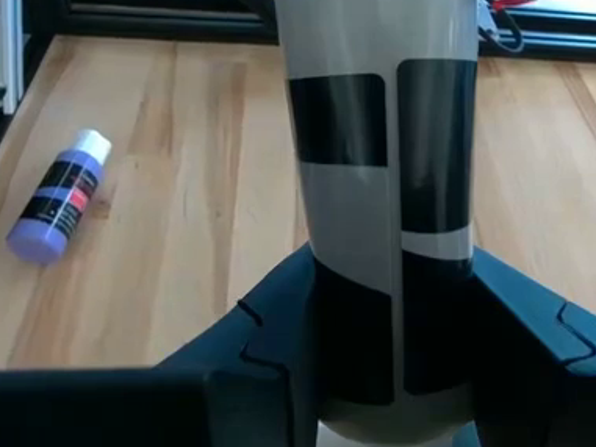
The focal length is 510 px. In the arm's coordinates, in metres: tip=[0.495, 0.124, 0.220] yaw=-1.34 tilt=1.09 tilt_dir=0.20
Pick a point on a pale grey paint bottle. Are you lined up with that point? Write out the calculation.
Pale grey paint bottle: pixel (380, 136)
Spot straight below the gripper: (399, 265)
Offset right in the picture ≈ -0.008 m
Offset up in the picture ≈ -0.004 m
Picture right, in the arm's axes = (cos(yaw), sin(yaw)) = (cos(-1.34), sin(-1.34)) = (0.229, -0.973)
Picture up, in the arm's axes = (-sin(yaw), cos(yaw)) = (0.973, 0.229)
Move = offset right * picture right + offset up * picture up = -0.008 * (0.229, -0.973) + (-0.004) * (0.973, 0.229) = (-0.006, 0.007) m
New position = tip + move = (0.495, 0.124) + (-0.006, 0.007) = (0.489, 0.131) m
Distance to move = sqrt((-0.006)^2 + 0.007^2) = 0.009 m
Lined up (within 0.02 m)? 0.009 < 0.02, so yes
